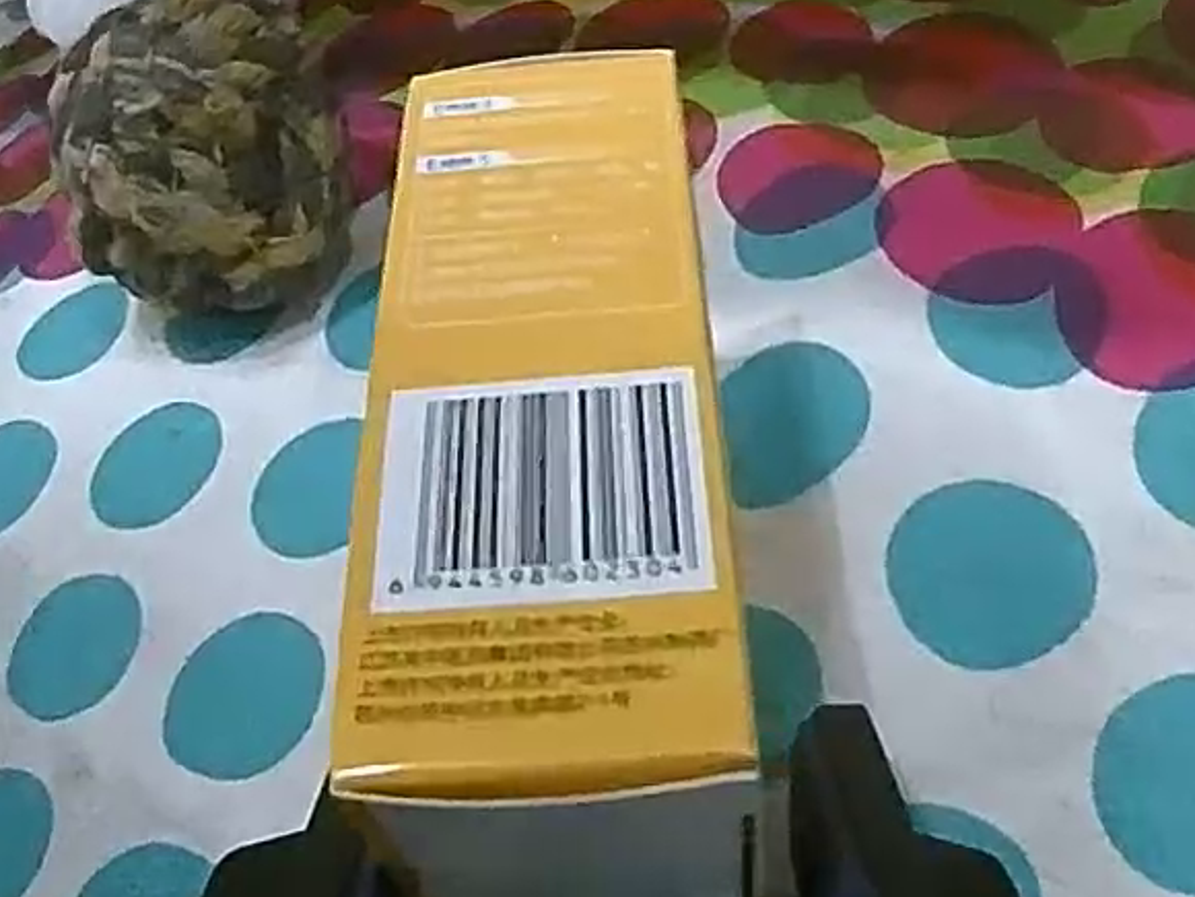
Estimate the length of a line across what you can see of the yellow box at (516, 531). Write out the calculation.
True size ≈ 2.9 cm
Opposite edges: (350, 553), (726, 505)
Size in pixels = √((726 - 350)² + (553 - 505)²) = 379 px
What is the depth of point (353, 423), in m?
0.18
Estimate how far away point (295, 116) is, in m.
0.19
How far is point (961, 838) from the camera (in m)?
0.12
